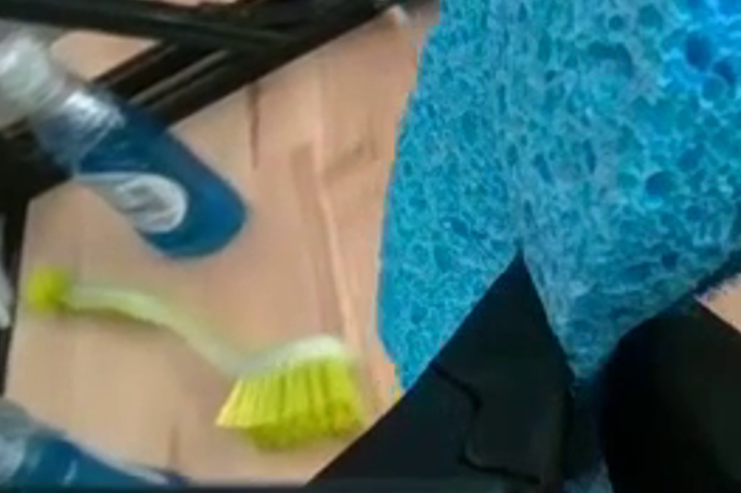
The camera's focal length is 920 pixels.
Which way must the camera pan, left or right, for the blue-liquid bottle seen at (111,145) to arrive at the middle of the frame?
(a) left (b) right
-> (a) left
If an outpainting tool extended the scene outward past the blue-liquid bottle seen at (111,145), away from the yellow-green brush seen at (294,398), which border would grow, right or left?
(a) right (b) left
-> (b) left
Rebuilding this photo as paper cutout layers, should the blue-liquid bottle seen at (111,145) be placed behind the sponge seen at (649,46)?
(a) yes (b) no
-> (a) yes
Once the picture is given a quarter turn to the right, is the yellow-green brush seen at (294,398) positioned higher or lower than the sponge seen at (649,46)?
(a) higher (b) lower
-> (a) higher
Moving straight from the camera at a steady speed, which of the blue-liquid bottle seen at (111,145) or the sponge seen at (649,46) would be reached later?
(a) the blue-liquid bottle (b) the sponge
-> (a) the blue-liquid bottle
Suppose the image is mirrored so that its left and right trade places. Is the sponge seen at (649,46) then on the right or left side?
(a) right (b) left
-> (b) left
